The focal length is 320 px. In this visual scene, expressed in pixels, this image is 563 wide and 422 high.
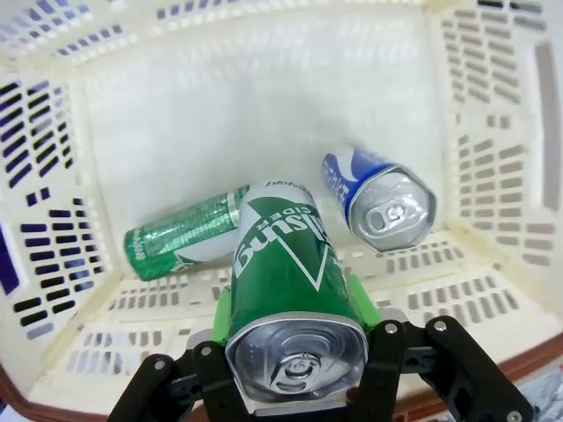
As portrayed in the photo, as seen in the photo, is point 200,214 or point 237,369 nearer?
point 237,369

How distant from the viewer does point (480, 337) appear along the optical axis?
15.6 centimetres

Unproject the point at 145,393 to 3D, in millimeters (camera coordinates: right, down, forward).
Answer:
(-45, 59, 88)

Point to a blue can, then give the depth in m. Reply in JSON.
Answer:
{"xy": [380, 198], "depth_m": 0.172}

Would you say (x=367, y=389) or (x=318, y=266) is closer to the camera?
(x=367, y=389)

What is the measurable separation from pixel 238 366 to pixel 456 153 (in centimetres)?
27.3

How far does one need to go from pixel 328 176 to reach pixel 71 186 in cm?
23.7

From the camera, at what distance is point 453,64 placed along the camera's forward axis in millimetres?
237

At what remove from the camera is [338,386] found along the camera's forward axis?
0.368 ft

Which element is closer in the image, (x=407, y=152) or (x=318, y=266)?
(x=318, y=266)

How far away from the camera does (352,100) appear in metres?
0.277

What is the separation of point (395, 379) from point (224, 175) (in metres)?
0.247

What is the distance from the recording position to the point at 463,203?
276 millimetres

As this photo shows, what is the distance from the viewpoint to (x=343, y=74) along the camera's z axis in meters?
0.270

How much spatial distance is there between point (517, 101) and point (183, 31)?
11.16 inches

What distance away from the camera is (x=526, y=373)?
12.2cm

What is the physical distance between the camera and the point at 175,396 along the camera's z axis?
0.098 meters

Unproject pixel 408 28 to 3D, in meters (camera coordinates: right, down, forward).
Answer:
(0.122, -0.181, 0.253)
